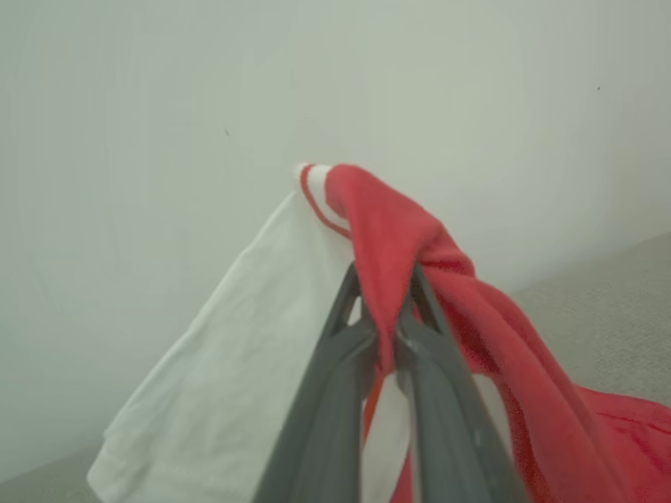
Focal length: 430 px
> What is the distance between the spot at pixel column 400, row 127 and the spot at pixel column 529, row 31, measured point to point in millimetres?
250
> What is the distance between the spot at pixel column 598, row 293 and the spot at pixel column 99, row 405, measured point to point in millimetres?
661
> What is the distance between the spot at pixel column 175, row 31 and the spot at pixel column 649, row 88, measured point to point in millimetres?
759
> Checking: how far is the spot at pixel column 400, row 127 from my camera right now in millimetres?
598
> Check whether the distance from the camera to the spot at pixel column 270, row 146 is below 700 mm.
yes
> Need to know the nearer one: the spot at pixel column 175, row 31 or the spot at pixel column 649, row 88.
spot at pixel column 175, row 31
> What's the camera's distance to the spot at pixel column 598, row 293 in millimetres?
484
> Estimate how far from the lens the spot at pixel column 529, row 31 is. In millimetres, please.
608
